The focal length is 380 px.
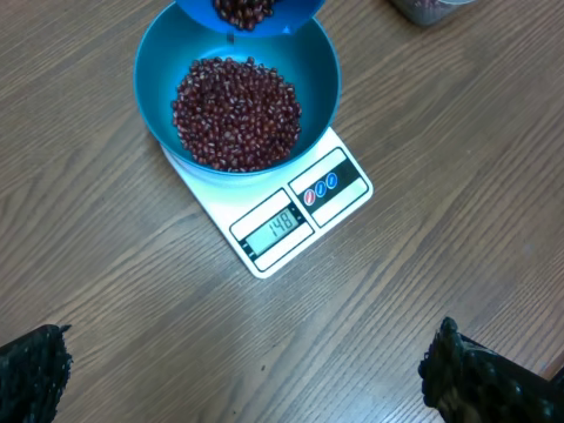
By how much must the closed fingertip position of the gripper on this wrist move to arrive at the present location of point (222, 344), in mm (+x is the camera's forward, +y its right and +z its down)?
(271, -50, 95)

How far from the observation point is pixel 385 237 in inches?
16.02

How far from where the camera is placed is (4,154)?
1.202 ft

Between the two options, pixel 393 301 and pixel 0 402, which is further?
pixel 393 301

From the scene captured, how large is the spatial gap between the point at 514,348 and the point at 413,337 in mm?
108

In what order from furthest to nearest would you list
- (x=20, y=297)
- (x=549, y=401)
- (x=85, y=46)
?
(x=85, y=46) → (x=20, y=297) → (x=549, y=401)

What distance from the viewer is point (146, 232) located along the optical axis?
14.70 inches

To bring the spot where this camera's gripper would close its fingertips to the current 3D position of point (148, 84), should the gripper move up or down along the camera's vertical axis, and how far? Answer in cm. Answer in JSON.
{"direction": "up", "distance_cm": 14.2}

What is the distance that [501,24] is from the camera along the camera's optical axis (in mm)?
471

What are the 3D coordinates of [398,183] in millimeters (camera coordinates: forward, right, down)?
(419, 124, -30)

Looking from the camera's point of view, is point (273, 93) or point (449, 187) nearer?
point (273, 93)

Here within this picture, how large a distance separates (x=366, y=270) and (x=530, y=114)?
0.269 meters

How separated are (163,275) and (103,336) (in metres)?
0.080

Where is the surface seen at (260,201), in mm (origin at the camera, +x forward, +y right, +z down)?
(373, -22, -10)

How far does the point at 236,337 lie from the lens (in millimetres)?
369

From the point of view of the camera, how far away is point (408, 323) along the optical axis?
395 mm

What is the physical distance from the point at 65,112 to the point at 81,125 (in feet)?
0.075

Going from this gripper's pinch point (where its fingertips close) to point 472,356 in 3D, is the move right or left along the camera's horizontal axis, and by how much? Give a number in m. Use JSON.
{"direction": "right", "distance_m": 0.048}

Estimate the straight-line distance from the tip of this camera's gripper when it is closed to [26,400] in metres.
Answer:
0.051

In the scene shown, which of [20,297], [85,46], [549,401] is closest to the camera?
[549,401]

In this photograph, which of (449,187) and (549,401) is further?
(449,187)

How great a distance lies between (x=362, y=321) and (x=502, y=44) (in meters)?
0.365

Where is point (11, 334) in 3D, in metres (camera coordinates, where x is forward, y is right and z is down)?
(0.340, -0.256, 0.116)

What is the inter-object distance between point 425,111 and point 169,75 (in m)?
0.280

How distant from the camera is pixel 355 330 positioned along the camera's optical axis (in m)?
0.386

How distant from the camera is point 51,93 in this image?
15.10 inches

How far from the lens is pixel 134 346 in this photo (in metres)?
0.354
